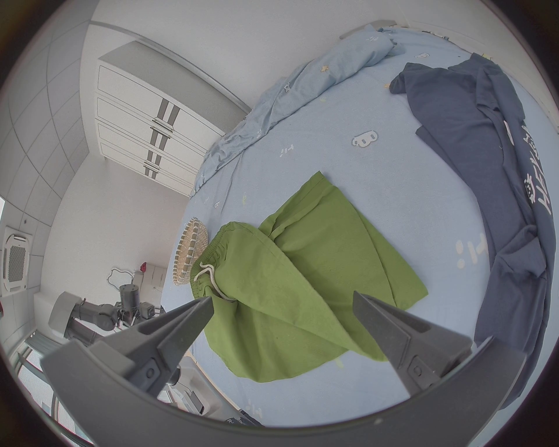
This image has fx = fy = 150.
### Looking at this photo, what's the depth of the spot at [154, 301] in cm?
229cm

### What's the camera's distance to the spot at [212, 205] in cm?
69cm

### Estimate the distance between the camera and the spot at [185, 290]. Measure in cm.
58cm

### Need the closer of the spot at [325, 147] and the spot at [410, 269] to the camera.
The spot at [410, 269]

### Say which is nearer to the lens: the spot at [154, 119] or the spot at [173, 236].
The spot at [154, 119]

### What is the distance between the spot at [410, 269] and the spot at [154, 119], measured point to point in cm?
187cm

